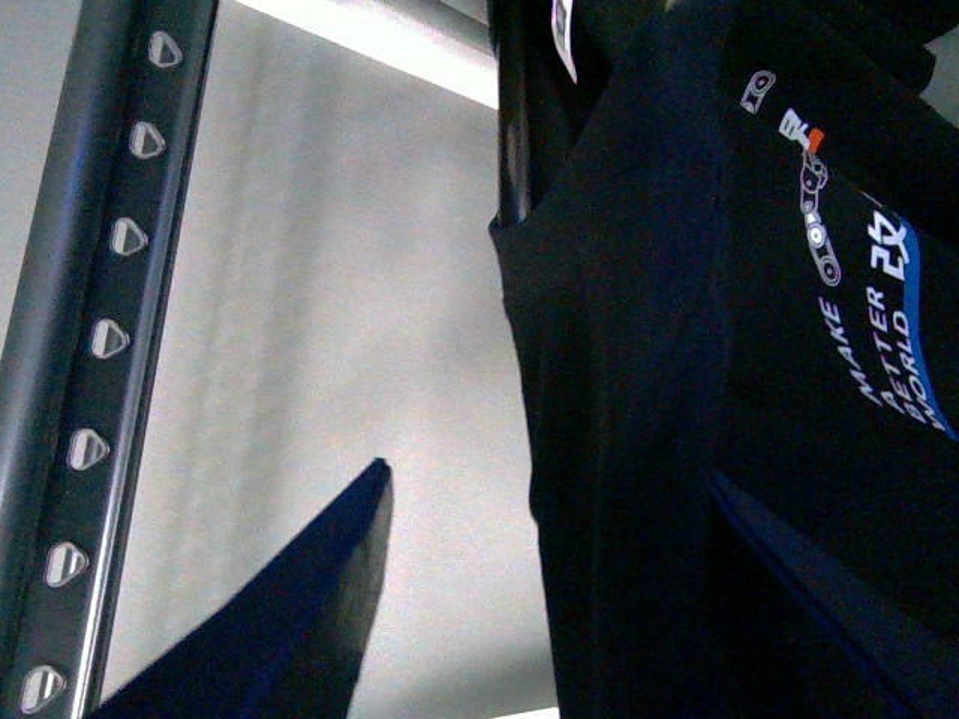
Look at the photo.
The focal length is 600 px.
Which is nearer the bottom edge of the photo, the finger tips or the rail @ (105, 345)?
the finger tips

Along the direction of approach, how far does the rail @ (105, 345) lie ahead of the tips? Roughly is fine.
around 7 in

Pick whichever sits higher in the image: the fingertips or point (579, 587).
the fingertips

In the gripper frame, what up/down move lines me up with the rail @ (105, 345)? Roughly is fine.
down by 3 in

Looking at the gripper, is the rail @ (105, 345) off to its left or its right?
left

